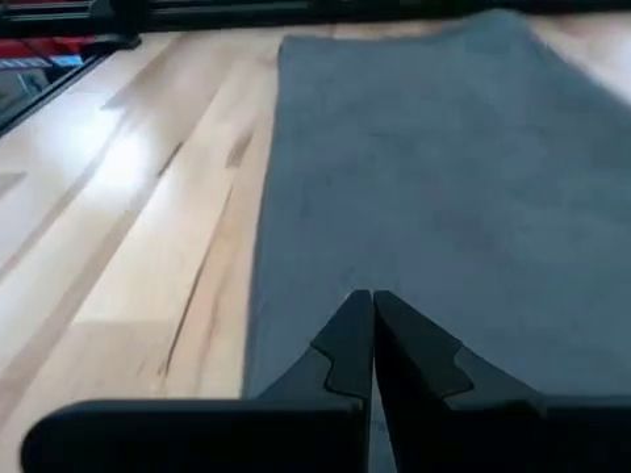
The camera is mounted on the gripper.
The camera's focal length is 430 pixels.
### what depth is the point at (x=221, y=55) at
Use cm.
41.5 cm.

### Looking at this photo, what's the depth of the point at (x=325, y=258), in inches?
7.3 in.

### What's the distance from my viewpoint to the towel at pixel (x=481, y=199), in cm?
20.8 cm.

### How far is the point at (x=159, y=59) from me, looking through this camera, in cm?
41.5 cm.

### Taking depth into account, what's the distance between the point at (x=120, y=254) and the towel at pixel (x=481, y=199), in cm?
17.4 cm.

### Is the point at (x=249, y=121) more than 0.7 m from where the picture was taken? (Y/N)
N.

